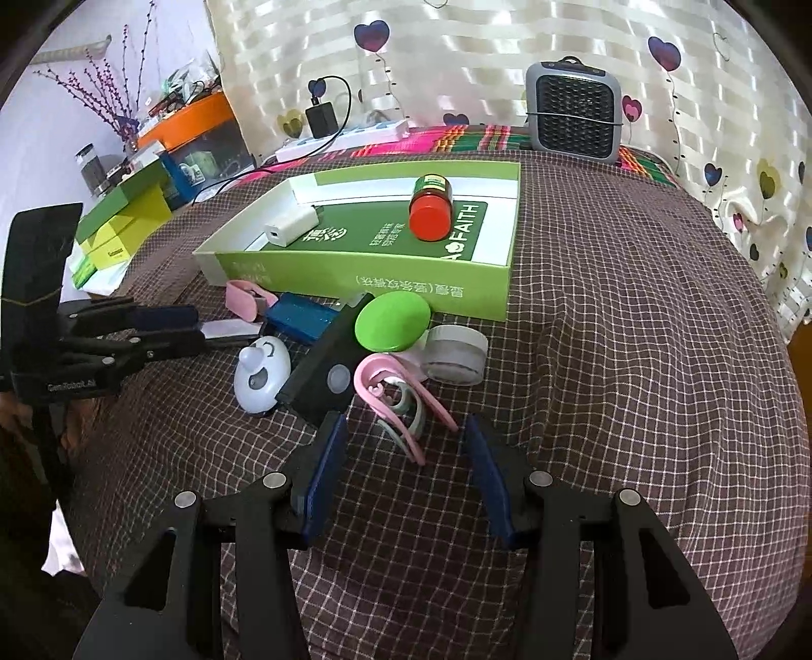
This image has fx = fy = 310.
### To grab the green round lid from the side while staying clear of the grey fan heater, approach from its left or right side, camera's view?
left

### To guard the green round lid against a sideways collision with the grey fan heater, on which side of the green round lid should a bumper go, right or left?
right

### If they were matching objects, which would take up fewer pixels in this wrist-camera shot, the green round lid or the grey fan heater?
the grey fan heater

